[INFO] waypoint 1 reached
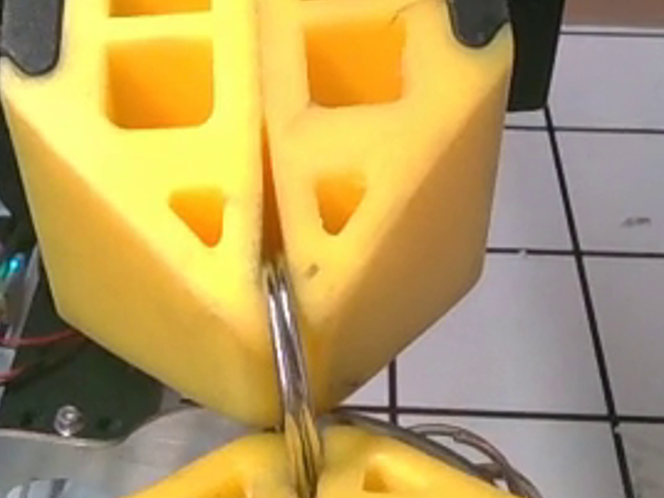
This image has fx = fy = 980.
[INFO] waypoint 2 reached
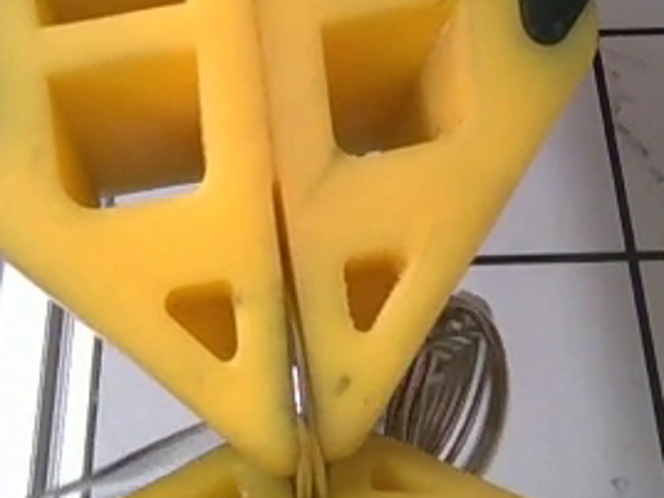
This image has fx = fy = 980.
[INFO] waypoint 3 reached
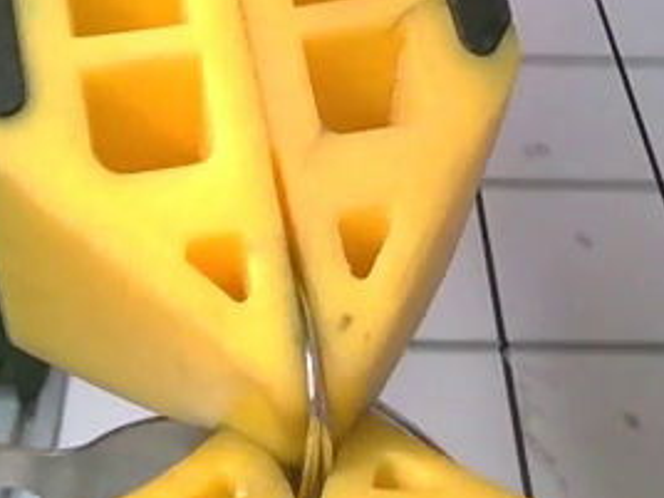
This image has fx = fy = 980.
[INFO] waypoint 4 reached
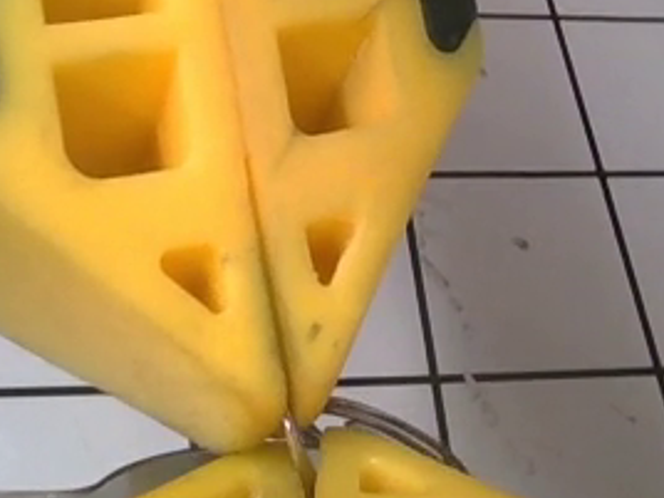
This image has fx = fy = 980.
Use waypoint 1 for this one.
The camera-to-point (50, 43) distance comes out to 9.2 centimetres.
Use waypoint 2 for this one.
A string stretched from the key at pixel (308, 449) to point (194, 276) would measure 1.7 centimetres.
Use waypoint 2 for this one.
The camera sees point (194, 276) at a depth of 6.8 centimetres.
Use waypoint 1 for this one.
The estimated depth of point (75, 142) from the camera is 8.8 centimetres.
